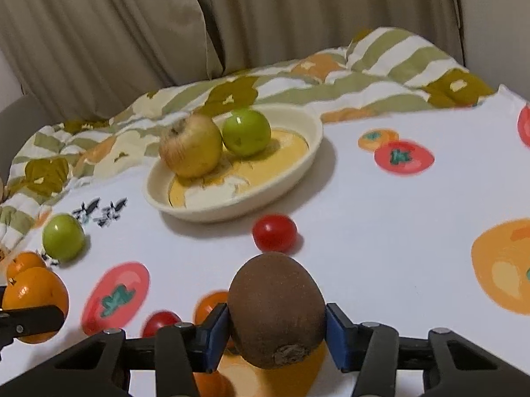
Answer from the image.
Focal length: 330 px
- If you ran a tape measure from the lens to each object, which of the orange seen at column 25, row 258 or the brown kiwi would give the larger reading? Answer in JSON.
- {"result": "the orange"}
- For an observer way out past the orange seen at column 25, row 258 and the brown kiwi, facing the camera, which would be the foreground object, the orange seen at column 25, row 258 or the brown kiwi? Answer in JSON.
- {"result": "the orange"}
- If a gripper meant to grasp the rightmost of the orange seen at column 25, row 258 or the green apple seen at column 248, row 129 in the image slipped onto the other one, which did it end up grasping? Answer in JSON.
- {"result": "the orange"}
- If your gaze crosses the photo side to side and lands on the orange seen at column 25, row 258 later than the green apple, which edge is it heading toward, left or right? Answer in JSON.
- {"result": "left"}
